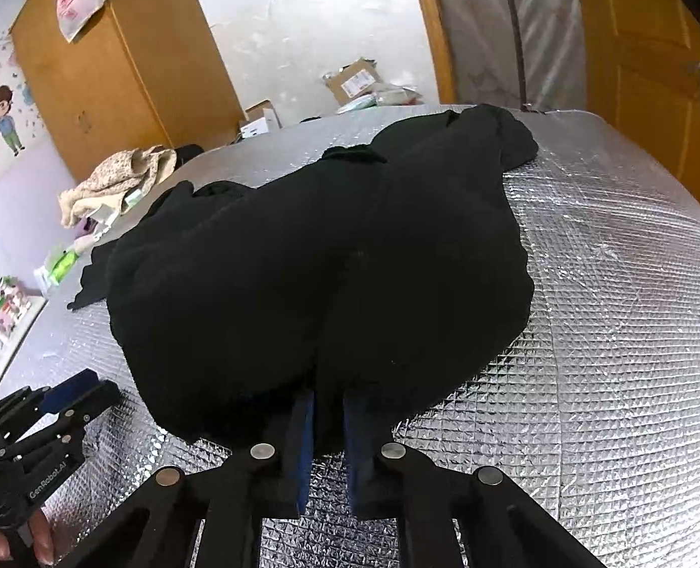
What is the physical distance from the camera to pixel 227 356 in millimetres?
107

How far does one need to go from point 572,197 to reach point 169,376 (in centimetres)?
30.7

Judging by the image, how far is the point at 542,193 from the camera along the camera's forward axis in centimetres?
22.3

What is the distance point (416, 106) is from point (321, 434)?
1.809ft

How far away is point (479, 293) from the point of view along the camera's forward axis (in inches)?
4.75

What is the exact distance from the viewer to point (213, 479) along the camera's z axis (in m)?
0.062

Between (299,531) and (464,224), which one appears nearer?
(299,531)

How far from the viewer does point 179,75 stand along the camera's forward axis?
917 mm

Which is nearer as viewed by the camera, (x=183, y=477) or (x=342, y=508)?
(x=183, y=477)

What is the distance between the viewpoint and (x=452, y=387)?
124mm

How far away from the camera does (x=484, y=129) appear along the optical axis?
243mm

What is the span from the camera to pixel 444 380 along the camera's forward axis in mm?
120

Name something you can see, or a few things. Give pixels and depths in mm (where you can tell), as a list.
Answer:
- foil-covered counter (610, 316)
- black garment (323, 276): 114 mm

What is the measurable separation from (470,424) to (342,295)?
0.077 m

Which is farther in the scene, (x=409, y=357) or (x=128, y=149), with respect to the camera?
(x=128, y=149)

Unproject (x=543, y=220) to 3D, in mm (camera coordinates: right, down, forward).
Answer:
(144, -50, 197)

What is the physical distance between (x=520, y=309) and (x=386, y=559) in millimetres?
120

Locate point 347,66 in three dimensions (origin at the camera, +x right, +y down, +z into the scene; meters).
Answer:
(0.005, -0.940, 1.100)
